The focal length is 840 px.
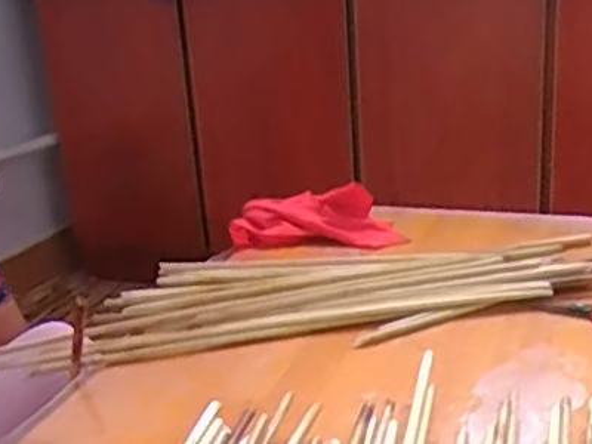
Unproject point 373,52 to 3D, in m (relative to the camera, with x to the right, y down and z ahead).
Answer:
(0.140, -0.305, 1.513)

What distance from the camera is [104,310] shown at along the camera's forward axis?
0.92 metres

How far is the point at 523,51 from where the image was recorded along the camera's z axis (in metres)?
1.43

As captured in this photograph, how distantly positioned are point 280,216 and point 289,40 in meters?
0.60

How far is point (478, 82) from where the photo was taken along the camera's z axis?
58.57 inches

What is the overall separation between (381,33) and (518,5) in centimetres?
24.6

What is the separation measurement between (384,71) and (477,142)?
215 millimetres

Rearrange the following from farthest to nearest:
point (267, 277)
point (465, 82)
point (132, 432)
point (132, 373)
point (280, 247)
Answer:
1. point (465, 82)
2. point (280, 247)
3. point (267, 277)
4. point (132, 373)
5. point (132, 432)

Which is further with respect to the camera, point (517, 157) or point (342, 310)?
point (517, 157)

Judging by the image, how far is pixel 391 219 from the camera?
1.13m

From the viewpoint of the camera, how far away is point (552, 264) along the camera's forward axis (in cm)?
95.3

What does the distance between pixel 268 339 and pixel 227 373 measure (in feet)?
0.25

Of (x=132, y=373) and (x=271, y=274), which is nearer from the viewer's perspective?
(x=132, y=373)

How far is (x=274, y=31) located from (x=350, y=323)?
0.85 metres

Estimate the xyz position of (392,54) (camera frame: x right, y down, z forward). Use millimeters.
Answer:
(175, -303, 1514)

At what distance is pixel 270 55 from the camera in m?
1.63

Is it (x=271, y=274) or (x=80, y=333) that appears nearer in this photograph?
(x=80, y=333)

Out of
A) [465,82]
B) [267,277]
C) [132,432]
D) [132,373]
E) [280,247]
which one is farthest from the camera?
[465,82]

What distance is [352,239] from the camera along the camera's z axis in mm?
1094

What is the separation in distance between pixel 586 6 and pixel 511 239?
53.0 cm

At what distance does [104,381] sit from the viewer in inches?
33.04

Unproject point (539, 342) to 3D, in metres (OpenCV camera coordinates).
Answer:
(0.242, 0.120, 0.829)

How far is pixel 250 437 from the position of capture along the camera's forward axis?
26.51 inches
